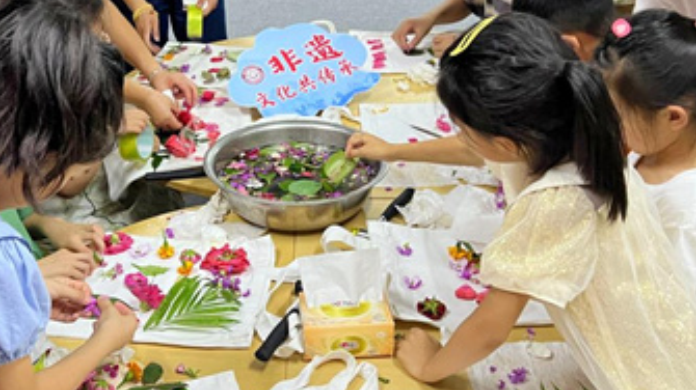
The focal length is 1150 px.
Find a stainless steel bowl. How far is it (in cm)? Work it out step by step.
Position in the image: (287, 208)
Edge pixels: (206, 156), (368, 196)
Apparent size = √((368 − 206)² + (196 − 156)²) = 167 px
Actual size ≈ 30.1 cm
Distance = focal length × actual size / apparent size = 1150 × 30.1 / 167 = 207.3 cm
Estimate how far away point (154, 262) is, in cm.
200.3
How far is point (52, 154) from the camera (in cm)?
150.1
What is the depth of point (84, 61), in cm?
150.4
